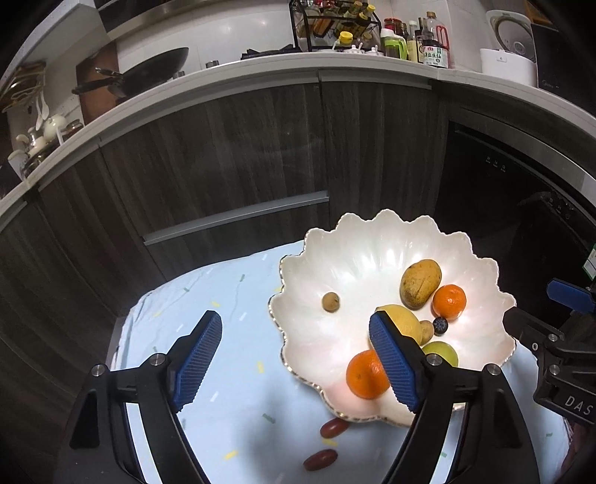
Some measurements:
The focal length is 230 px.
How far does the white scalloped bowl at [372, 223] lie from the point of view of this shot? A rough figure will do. 32 centimetres.
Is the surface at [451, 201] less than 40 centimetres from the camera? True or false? False.
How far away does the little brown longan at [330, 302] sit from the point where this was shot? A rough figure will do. 27 centimetres.
